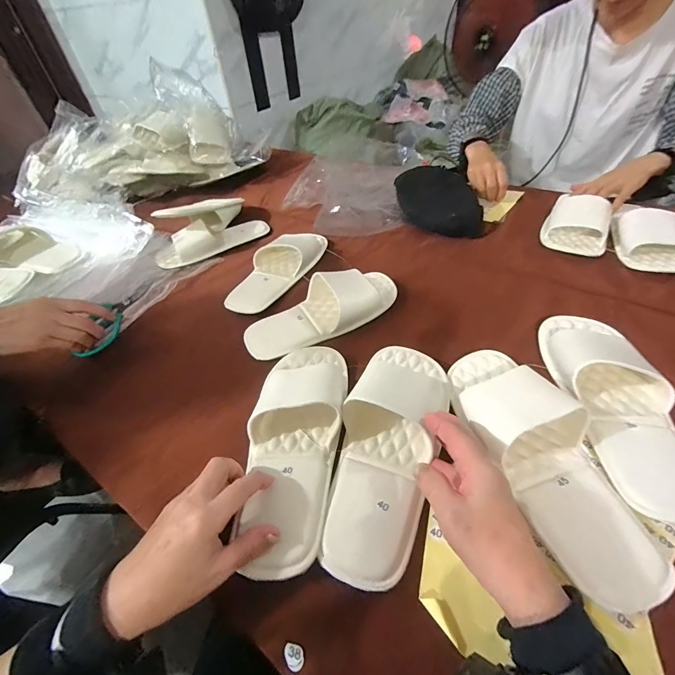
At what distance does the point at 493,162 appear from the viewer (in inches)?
28.94

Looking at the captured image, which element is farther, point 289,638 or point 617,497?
point 617,497

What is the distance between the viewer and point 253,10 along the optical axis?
153.9cm

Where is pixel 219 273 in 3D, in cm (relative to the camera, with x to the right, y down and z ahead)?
(-23.0, -12.5, 65.4)

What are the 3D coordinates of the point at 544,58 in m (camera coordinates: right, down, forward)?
(0.502, -0.676, 0.814)

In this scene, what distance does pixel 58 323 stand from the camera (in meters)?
0.488

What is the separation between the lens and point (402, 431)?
0.373 metres

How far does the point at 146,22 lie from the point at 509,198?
5.875 ft

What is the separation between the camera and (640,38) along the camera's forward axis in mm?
726

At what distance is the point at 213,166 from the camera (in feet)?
3.033

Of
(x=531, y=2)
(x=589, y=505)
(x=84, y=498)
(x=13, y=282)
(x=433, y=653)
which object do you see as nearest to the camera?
(x=433, y=653)

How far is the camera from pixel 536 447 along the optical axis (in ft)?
1.132

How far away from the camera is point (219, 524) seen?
10.85 inches

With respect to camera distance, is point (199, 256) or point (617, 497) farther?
point (199, 256)

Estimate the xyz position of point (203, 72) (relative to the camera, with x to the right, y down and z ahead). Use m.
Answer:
(-0.629, -1.242, 1.573)

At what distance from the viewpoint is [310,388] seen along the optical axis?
1.235 feet

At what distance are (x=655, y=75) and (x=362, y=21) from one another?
184.4 cm

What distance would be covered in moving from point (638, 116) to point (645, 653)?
3.433 ft

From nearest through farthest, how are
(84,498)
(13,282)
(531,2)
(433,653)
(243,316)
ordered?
1. (433,653)
2. (243,316)
3. (13,282)
4. (84,498)
5. (531,2)

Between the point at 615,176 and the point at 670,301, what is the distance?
325mm

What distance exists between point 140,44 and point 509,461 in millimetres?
2174

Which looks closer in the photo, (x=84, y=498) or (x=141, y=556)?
(x=141, y=556)

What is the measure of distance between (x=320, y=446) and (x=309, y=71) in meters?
2.323
